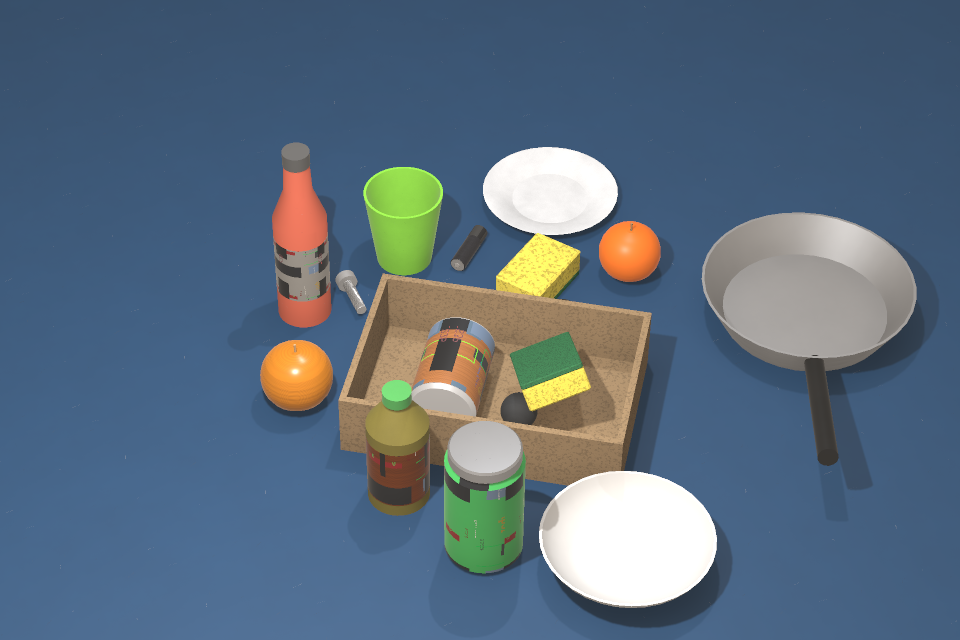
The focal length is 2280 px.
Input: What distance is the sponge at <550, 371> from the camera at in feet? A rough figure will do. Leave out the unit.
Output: 8
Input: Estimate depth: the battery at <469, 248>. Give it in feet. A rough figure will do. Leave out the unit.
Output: 9
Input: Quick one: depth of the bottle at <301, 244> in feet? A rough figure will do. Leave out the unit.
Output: 8
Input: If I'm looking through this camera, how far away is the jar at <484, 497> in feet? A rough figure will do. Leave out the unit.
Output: 7
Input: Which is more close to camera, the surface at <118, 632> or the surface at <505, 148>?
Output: surface at <118, 632>
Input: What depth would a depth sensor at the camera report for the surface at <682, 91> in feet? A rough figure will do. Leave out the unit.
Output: 9
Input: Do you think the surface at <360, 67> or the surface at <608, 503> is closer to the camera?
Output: surface at <608, 503>
